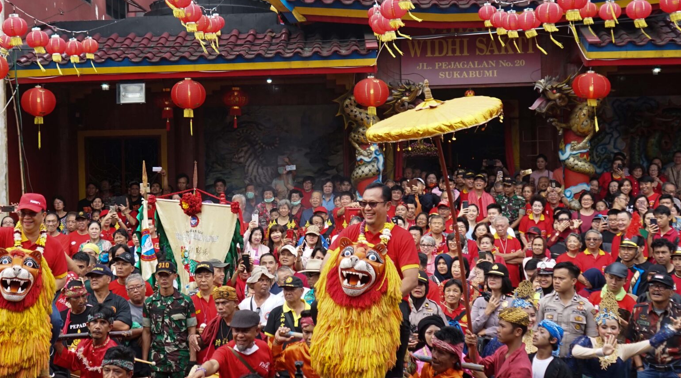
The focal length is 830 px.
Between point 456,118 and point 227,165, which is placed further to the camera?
point 227,165

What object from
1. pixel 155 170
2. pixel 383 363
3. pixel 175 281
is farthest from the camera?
pixel 155 170

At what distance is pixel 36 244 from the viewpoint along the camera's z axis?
6048mm

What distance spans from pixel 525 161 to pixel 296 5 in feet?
18.5

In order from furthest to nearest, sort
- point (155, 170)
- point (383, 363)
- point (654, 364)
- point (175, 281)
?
1. point (155, 170)
2. point (175, 281)
3. point (654, 364)
4. point (383, 363)

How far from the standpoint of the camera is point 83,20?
18.1 meters

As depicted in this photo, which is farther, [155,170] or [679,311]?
[155,170]

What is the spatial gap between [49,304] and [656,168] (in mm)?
10572

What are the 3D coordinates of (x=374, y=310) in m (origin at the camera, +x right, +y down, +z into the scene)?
(0.20, 0.75, 5.21)

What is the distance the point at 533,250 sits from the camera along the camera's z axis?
9.24 meters

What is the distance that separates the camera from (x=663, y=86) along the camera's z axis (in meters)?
15.5

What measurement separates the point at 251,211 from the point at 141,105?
321 centimetres

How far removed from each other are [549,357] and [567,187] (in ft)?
28.4

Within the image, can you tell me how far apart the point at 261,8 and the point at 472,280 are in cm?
953

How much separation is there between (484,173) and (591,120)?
2089mm

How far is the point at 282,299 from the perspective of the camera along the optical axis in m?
7.38

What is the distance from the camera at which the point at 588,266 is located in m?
8.87

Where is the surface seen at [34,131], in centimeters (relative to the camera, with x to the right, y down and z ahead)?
(-563, -105, 1489)

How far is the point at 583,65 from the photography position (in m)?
13.6

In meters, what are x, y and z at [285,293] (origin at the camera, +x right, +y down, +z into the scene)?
(-0.45, 0.85, 6.77)

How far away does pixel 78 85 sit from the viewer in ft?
47.5

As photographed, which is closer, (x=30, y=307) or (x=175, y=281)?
(x=30, y=307)

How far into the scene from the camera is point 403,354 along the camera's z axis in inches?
221
